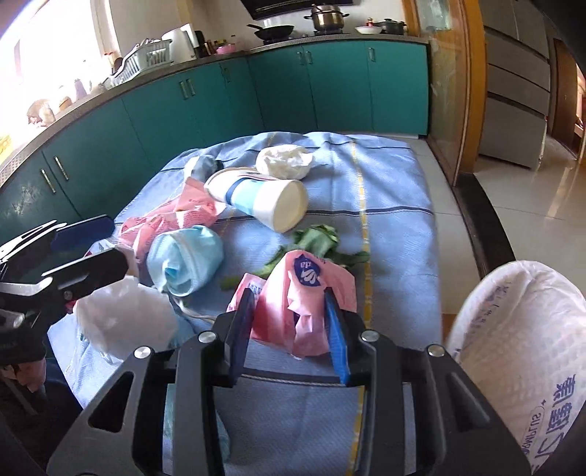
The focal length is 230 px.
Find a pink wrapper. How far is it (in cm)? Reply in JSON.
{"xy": [304, 303], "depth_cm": 10.4}
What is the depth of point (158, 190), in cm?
38.4
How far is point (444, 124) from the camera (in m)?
0.99
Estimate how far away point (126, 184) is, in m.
0.66
